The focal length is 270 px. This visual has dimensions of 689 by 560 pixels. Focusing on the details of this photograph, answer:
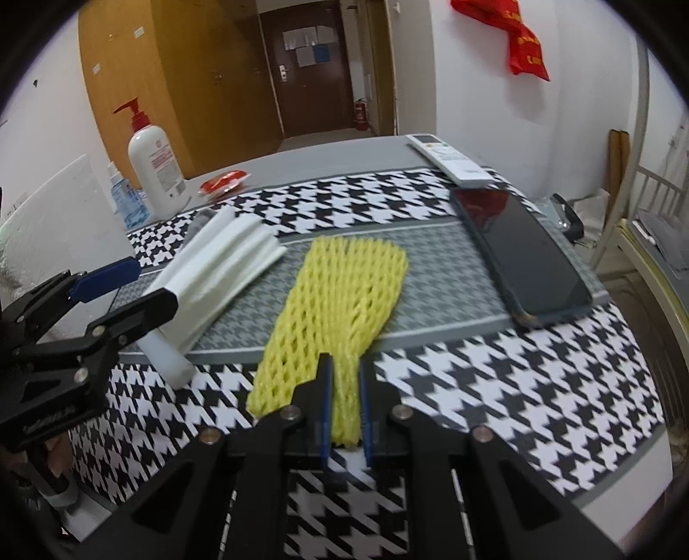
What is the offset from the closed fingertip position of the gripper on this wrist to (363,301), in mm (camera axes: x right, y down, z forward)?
(8, -32, 4)

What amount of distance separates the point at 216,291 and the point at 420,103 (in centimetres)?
145.2

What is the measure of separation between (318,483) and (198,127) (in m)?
1.723

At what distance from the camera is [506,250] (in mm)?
170

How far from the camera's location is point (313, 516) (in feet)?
0.292

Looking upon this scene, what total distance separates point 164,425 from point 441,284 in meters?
0.207

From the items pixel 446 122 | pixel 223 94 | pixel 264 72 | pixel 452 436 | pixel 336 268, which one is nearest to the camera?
pixel 452 436

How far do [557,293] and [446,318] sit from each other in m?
0.085

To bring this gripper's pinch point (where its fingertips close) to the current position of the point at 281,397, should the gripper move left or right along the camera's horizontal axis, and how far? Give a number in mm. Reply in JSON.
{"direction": "left", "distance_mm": 31}

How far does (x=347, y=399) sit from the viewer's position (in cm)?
11.2

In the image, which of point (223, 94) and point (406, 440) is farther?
point (223, 94)

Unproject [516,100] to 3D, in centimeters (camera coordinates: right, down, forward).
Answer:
(84.1, -94.2, 81.7)

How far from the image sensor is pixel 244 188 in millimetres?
327

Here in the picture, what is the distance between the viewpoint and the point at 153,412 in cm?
12.9

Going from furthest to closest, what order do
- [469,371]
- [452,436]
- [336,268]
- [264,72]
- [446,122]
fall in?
[264,72] → [446,122] → [336,268] → [469,371] → [452,436]

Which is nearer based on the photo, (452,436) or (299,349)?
(452,436)

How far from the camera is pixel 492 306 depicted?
0.154 m

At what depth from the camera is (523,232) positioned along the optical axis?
0.182m

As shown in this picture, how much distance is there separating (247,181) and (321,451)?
0.377 m

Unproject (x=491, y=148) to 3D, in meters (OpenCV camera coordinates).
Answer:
(0.738, -0.732, 1.037)

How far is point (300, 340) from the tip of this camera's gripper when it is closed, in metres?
0.027

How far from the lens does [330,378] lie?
0.330 feet

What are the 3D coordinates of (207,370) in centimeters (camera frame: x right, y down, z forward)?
(-8.8, 4.9, 14.9)

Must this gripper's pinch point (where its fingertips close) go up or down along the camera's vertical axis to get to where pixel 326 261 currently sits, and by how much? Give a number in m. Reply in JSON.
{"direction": "up", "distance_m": 0.056}

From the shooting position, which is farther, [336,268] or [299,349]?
[336,268]

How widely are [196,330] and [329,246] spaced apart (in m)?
0.110

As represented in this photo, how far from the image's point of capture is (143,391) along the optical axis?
13.9 cm
